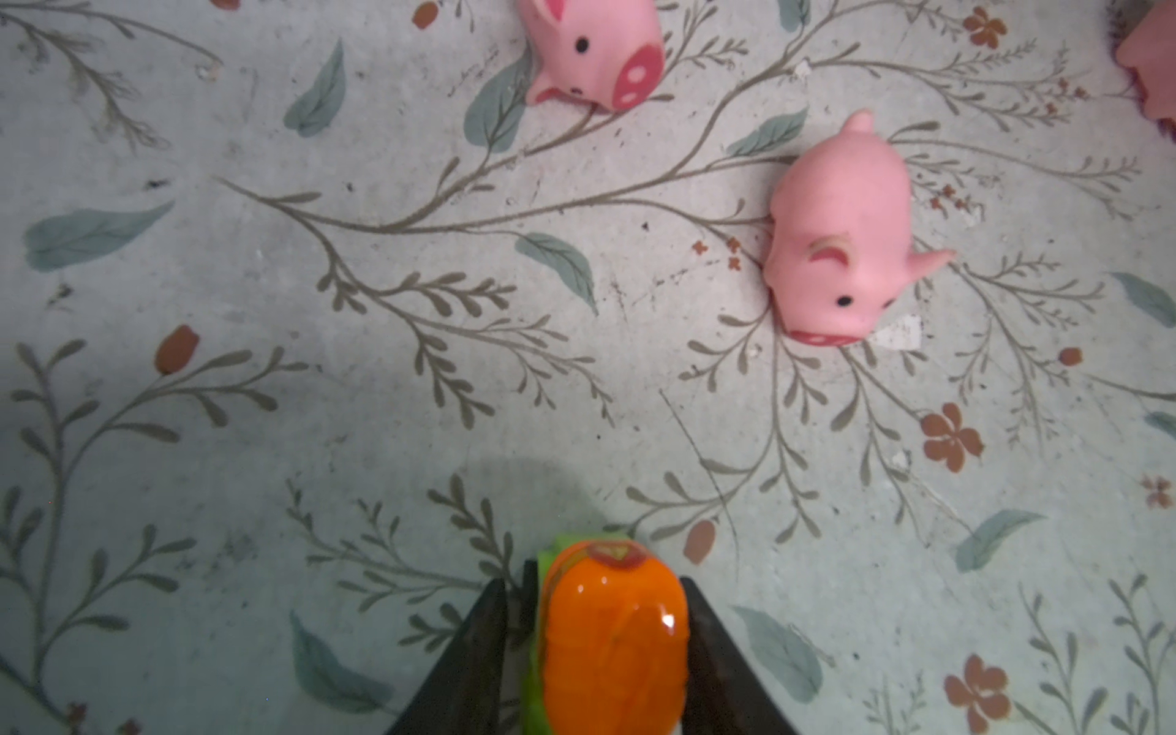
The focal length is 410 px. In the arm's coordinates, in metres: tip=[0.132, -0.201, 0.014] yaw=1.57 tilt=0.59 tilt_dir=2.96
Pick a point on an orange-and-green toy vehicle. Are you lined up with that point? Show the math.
Orange-and-green toy vehicle: pixel (634, 662)
Going straight down, the gripper lands at: (585, 606)
Gap right in the image ≈ 0.005 m
Gap up in the image ≈ 0.003 m
Image right, in the arm's axes = (cos(yaw), sin(yaw)) = (cos(1.57), sin(1.57)) = (0.001, 1.000)
Image up, in the arm's axes = (-sin(yaw), cos(yaw)) = (-1.000, 0.001)
Move = gap right × image right + gap up × image up = 0.005 × (0.001, 1.000) + 0.003 × (-1.000, 0.001) = (-0.003, 0.005) m
Target = tip + move = (0.132, -0.201) + (-0.003, 0.005) = (0.129, -0.196) m
Distance to move = √((-0.003)² + 0.005²) = 0.006 m
Lined up (within 0.02 m)? 0.006 < 0.02, so yes
